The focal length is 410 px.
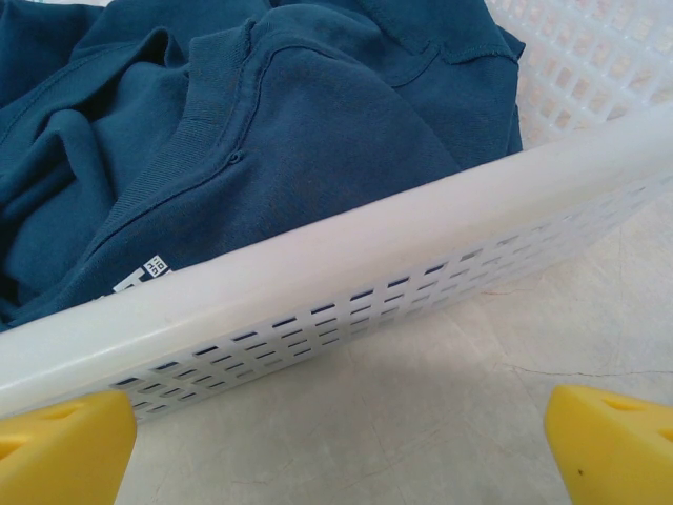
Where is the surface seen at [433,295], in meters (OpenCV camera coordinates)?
(0.034, 0.014, 0.136)

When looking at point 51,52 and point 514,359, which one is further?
point 51,52

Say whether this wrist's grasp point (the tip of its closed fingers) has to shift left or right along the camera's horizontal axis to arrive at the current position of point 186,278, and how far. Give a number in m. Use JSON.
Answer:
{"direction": "left", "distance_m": 0.032}

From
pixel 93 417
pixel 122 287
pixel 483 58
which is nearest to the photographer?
pixel 93 417

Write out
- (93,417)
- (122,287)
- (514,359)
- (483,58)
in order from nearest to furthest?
(93,417) < (122,287) < (514,359) < (483,58)

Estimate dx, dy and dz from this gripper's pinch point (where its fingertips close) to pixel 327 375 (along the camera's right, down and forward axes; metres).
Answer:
(-0.003, 0.012, 0.069)

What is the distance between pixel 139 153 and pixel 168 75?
0.039 meters

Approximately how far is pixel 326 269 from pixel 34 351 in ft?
0.198

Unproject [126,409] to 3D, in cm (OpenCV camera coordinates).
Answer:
(-4.6, 3.5, 9.2)

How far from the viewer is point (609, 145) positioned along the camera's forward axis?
0.298 feet

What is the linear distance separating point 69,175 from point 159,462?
0.393ft

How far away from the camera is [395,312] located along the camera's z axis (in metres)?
0.139

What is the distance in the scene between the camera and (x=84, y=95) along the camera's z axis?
0.628 feet

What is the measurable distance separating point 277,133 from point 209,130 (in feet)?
0.085

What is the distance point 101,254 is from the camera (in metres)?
0.130

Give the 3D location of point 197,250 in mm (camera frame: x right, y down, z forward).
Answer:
(-46, -1, 141)

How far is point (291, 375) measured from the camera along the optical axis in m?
0.164

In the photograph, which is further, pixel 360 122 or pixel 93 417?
pixel 360 122

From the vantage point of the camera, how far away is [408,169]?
163 millimetres

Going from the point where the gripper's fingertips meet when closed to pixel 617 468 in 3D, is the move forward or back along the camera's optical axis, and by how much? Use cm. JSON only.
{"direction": "back", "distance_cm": 2.1}

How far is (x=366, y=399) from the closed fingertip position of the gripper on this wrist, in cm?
6.5

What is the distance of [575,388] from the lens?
0.085 m

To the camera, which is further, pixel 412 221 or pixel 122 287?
pixel 122 287

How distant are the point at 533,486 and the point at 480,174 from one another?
0.340ft

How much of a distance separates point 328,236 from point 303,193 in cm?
6.5

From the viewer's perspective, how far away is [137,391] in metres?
0.106

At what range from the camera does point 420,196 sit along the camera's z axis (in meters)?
0.091
